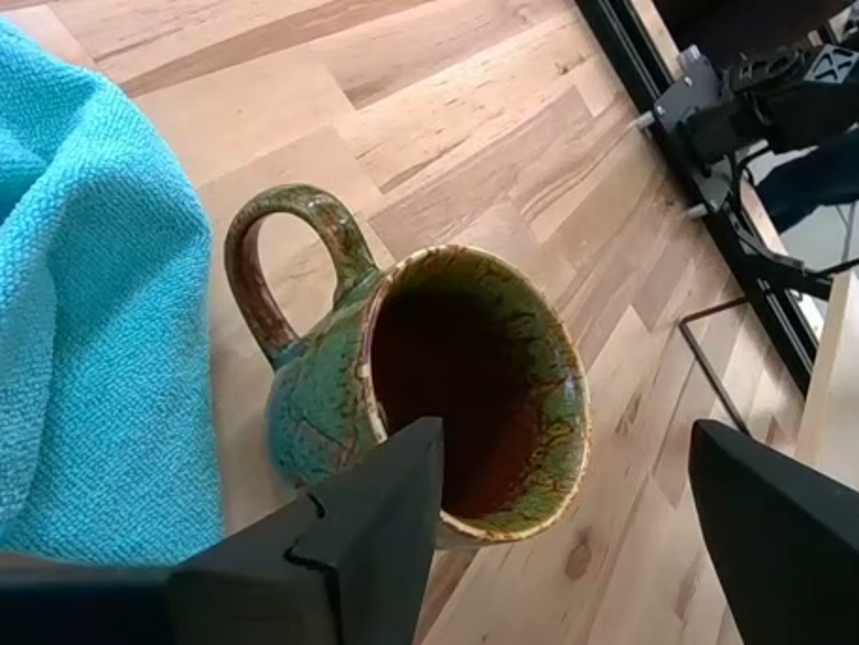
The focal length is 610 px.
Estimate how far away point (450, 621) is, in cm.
30.3
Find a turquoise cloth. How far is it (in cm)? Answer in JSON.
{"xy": [70, 467], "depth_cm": 19.5}
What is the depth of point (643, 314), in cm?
51.5
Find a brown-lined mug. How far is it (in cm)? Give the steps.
Position in the image: (437, 341)
Endpoints: (245, 316), (588, 446)
Size in the image = sqrt((588 - 245)^2 + (446 - 316)^2) = 367 px
Physical size: about 14.1 cm
Distance from the camera = focal length * physical size / size in the image = 610 * 14.1 / 367 = 23.4 cm
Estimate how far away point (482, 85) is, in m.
0.439
